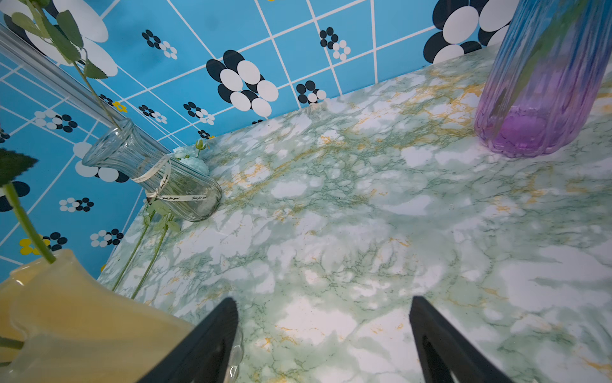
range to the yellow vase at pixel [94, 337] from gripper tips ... 190 millimetres.
